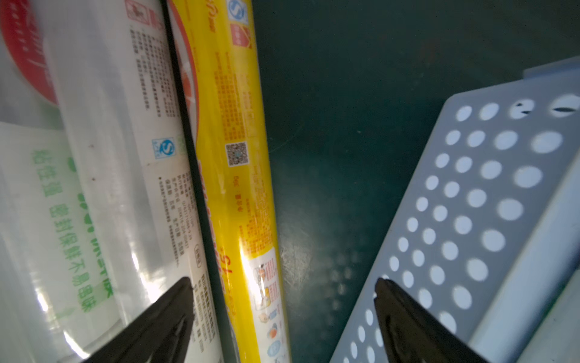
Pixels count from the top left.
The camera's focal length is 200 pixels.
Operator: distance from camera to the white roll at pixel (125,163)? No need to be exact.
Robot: It's roughly 9 cm from the lens.
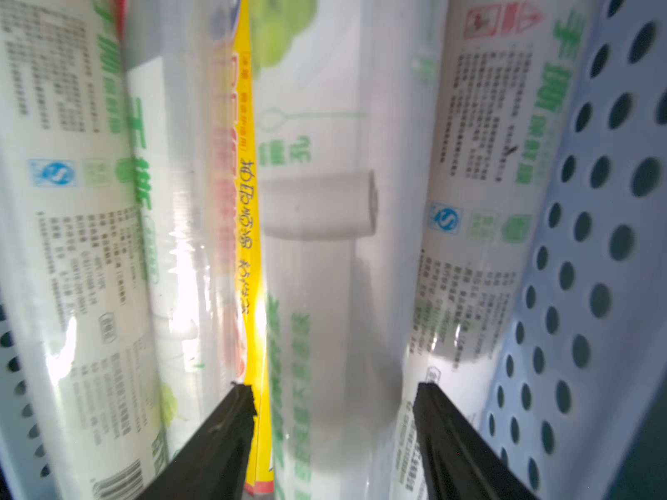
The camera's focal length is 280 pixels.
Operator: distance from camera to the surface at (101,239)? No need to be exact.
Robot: It's roughly 11 cm from the lens.
